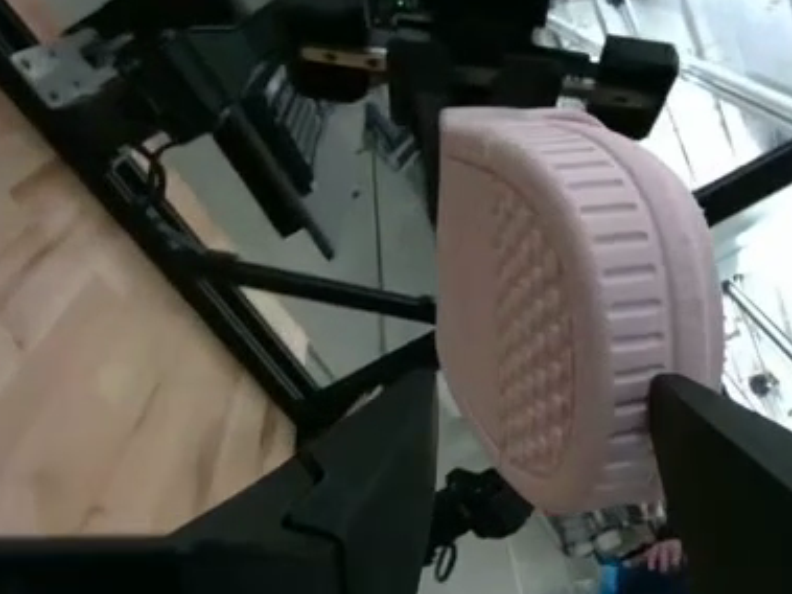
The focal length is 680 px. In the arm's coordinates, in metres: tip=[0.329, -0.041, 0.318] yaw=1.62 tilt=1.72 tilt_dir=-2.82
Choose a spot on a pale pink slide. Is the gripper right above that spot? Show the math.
Pale pink slide: pixel (632, 295)
Where the gripper would land: (549, 398)
Gap right in the image ≈ -0.008 m (measured in the arm's xy plane; from this camera angle, the point appears right of the landing spot)
Gap up in the image ≈ -0.001 m
Image right, in the arm's axes = (cos(yaw), sin(yaw)) = (cos(1.62), sin(1.62)) = (-0.049, 0.999)
Image up, in the arm's axes = (-sin(yaw), cos(yaw)) = (-0.999, -0.049)
Move = gap right * image right + gap up * image up = -0.008 * (-0.049, 0.999) + (-0.001) * (-0.999, -0.049) = (0.001, -0.008) m
New position = tip + move = (0.329, -0.041) + (0.001, -0.008) = (0.330, -0.049) m
Distance to move = sqrt(0.001^2 + (-0.008)^2) = 0.008 m
Lined up (within 0.02 m)? 0.008 < 0.02, so yes
